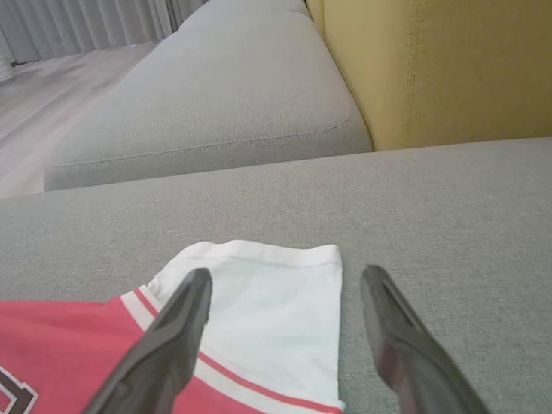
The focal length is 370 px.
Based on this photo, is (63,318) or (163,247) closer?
(63,318)

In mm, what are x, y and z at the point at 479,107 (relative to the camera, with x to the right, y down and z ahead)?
(265, -130, 493)

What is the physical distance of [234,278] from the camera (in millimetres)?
248

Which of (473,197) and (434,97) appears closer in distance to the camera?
(473,197)

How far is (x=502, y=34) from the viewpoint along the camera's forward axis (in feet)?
1.46

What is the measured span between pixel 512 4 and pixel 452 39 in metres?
0.07

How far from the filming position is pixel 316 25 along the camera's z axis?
5.078 ft

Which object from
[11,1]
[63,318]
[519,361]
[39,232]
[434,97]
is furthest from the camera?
[11,1]

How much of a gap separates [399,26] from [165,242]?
399 mm

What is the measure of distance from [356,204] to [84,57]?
3.83 m

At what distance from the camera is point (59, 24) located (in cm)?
350.3

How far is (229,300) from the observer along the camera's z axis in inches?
9.21

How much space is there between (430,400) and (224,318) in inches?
6.76

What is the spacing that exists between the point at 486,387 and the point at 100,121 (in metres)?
0.70

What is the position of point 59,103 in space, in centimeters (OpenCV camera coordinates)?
(-128.3, -60.9, 226.4)

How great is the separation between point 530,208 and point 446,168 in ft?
0.29

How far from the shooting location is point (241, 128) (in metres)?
0.60

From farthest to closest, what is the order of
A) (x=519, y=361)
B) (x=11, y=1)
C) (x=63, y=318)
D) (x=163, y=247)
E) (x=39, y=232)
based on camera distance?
1. (x=11, y=1)
2. (x=39, y=232)
3. (x=163, y=247)
4. (x=63, y=318)
5. (x=519, y=361)

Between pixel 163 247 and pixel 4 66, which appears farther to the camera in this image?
pixel 4 66

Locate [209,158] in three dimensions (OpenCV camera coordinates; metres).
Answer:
(-0.104, -0.075, 0.596)

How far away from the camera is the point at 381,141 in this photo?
600 millimetres

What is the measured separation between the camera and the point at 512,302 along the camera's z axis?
0.22 meters

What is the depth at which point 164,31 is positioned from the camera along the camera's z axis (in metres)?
3.50
